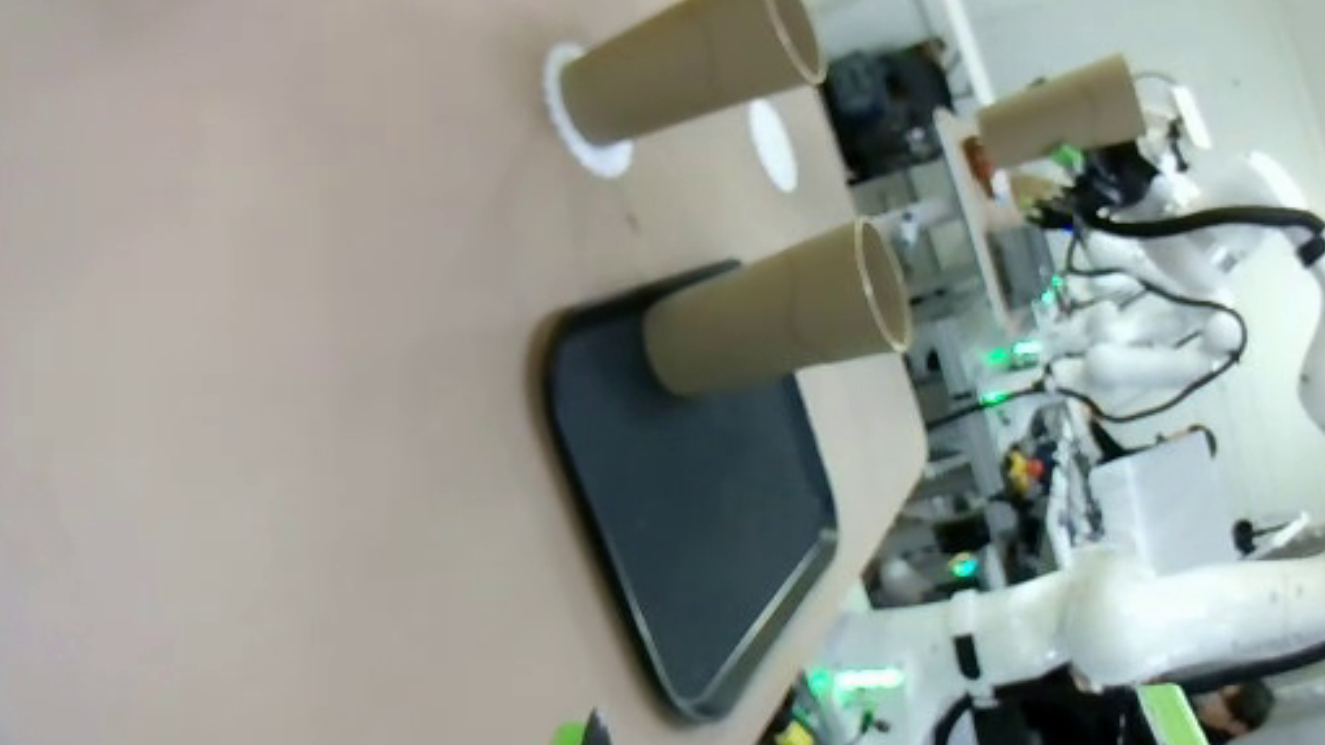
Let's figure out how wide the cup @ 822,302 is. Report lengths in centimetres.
It's about 7.1 centimetres across.
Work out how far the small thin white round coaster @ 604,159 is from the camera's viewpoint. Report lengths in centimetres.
I'd estimate 62.4 centimetres.
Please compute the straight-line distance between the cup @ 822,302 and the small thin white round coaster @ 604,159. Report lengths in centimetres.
Roughly 19.3 centimetres in a straight line.
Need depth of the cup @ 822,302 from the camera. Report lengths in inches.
Around 21.9 inches.
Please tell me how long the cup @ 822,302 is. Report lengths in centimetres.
Around 17.2 centimetres long.
